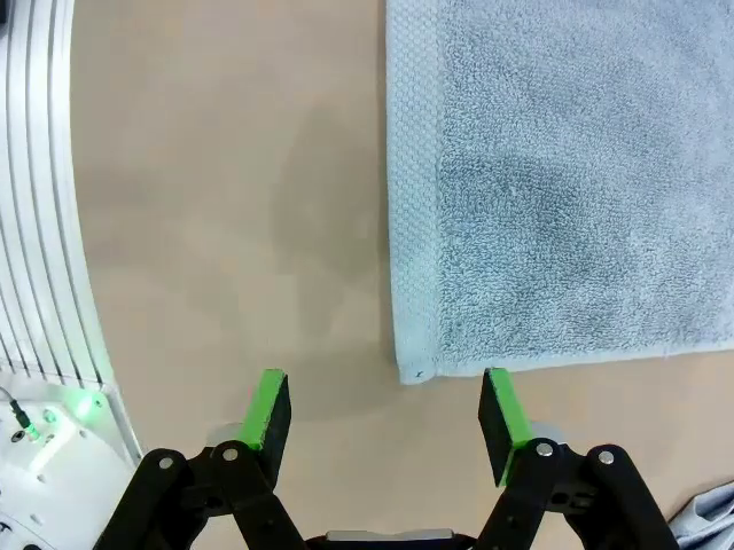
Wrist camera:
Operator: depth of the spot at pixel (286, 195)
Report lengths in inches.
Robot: approximately 5.7 inches
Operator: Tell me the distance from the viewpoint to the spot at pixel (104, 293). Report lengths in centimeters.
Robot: approximately 16.1 centimeters
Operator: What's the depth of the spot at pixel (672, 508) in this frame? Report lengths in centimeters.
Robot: approximately 23.4 centimeters
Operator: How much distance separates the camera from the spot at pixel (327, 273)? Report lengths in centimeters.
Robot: approximately 15.7 centimeters
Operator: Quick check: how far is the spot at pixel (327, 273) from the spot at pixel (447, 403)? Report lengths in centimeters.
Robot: approximately 8.1 centimeters
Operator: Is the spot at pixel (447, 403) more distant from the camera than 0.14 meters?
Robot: yes
